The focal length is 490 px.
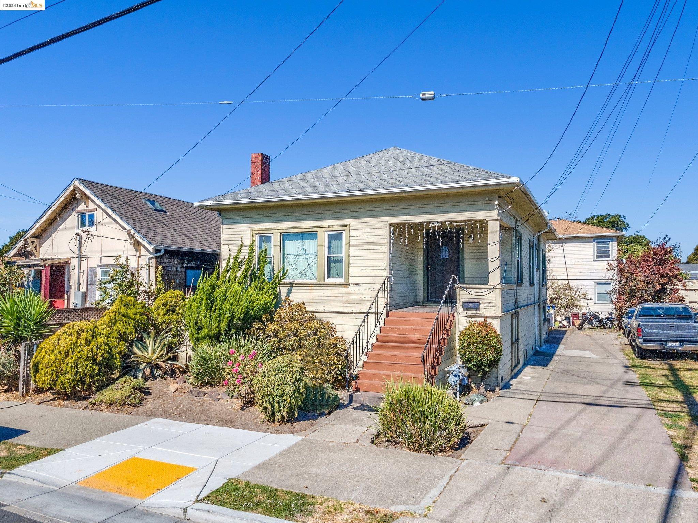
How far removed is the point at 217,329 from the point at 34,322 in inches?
182

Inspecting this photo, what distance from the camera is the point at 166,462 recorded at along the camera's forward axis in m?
6.91

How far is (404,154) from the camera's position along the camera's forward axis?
15.8 m

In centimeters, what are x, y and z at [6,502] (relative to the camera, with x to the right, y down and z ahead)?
(-404, 284, 575)

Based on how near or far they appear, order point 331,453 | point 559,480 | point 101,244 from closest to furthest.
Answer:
point 559,480
point 331,453
point 101,244

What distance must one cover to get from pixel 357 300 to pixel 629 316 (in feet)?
42.7

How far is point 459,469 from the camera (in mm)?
6480

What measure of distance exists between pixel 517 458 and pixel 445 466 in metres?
1.08

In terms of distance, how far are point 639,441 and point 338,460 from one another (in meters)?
4.63

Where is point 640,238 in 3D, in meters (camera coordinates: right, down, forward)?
(37.42, -2.96, 62.78)

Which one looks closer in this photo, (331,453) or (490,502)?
(490,502)

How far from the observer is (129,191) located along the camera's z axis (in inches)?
819

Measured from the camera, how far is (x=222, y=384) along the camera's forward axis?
1068cm

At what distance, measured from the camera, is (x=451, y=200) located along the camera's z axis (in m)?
12.2

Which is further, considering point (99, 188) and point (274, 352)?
point (99, 188)

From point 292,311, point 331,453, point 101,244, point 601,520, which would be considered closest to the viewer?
point 601,520

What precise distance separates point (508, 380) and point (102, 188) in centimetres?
1647

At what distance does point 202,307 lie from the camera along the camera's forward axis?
38.4 ft

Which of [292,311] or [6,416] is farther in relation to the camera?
[292,311]

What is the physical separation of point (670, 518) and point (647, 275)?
2233 centimetres

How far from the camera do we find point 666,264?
78.2 ft

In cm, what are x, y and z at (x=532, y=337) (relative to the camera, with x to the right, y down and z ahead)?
(679, 281, 1803)

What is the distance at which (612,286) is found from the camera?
28062mm
